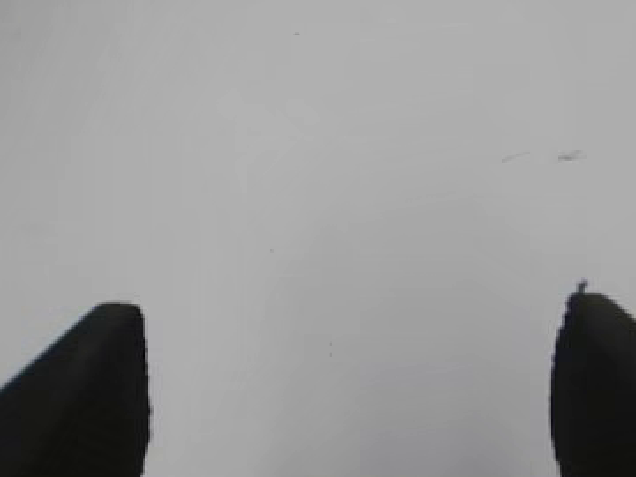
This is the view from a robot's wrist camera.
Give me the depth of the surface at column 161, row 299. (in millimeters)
It's 335 mm away.
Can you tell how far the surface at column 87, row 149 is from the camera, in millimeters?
It's roughly 369 mm from the lens.
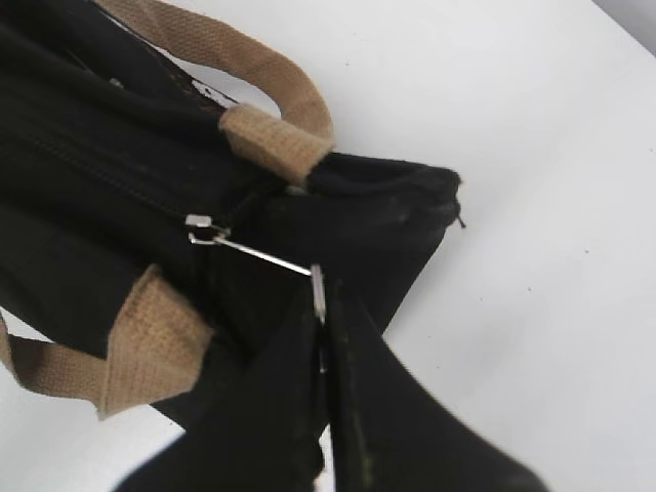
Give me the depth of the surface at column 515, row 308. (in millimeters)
It's 288 mm away.
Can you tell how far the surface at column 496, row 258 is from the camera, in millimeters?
It's roughly 292 mm from the lens.
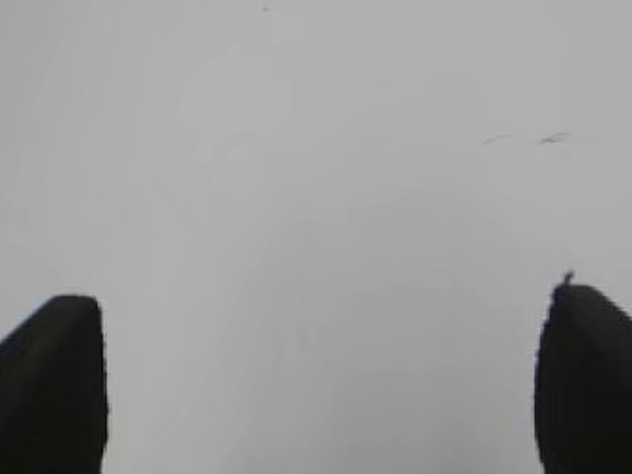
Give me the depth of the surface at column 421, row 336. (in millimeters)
It's 329 mm away.
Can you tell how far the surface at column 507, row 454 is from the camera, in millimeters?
It's roughly 310 mm from the lens.
